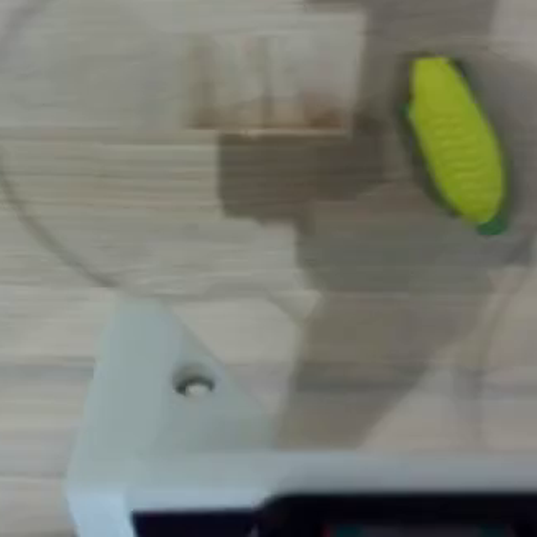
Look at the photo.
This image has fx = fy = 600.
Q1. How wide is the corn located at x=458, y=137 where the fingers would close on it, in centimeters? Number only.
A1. 3.8

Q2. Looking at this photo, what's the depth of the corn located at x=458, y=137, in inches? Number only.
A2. 11.5

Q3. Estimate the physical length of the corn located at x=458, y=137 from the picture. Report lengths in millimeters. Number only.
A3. 100

